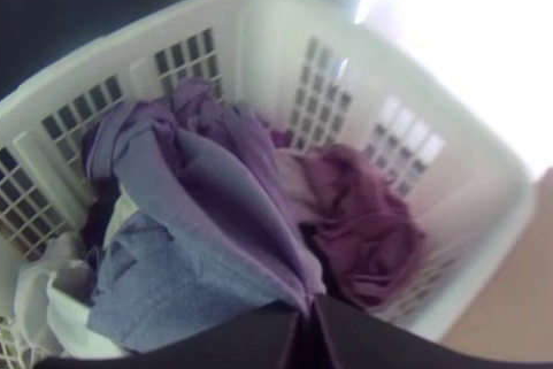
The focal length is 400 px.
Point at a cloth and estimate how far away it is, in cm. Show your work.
Pixel: (368, 237)
Opposite edges: (312, 240), (392, 192)
Apparent span = √((392 − 312)² + (240 − 192)²) = 93 px
Physical span ≈ 10.6 cm
Distance = focal length × physical span / apparent span = 400 × 10.6 / 93 = 45.6 cm
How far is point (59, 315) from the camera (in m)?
0.33
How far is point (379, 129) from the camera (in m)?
0.44
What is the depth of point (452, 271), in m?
0.30
